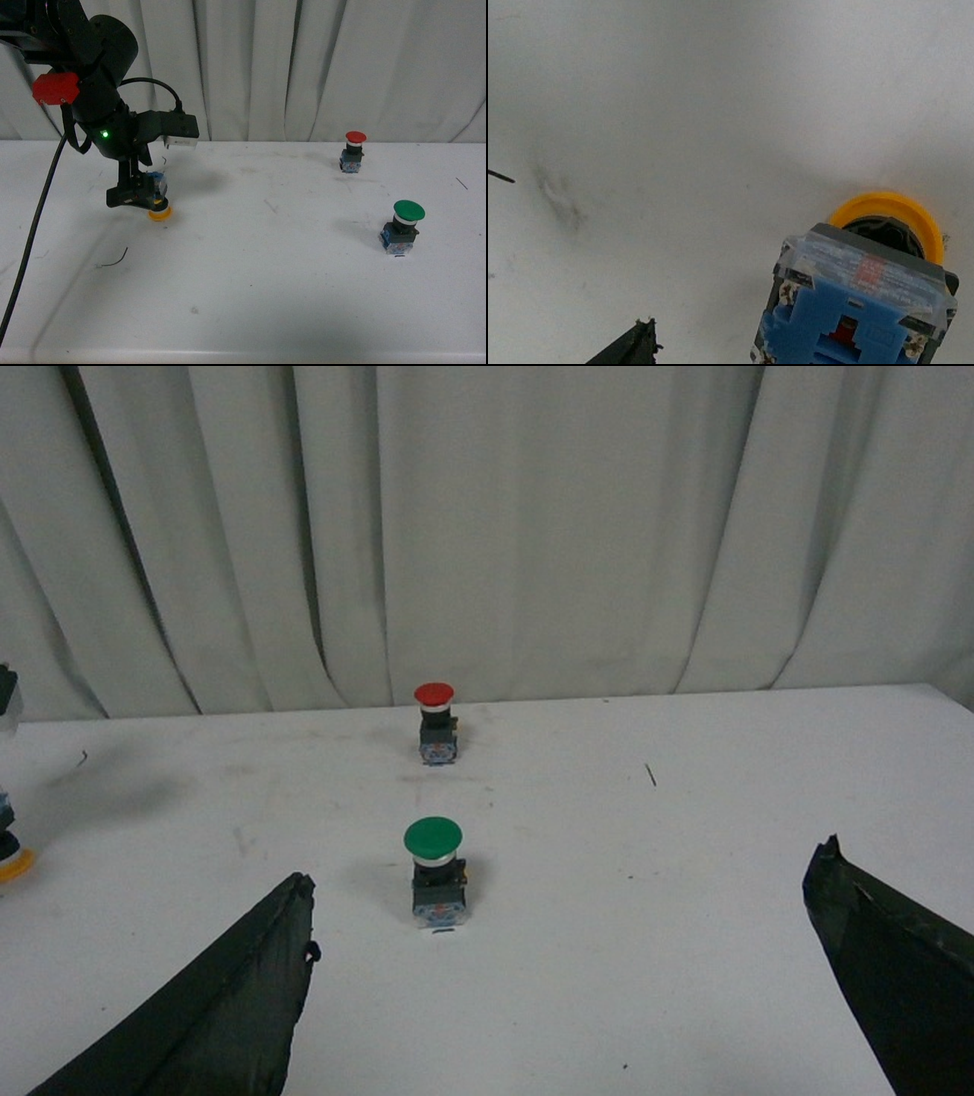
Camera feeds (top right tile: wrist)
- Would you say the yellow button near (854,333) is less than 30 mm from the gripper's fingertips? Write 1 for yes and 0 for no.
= 1
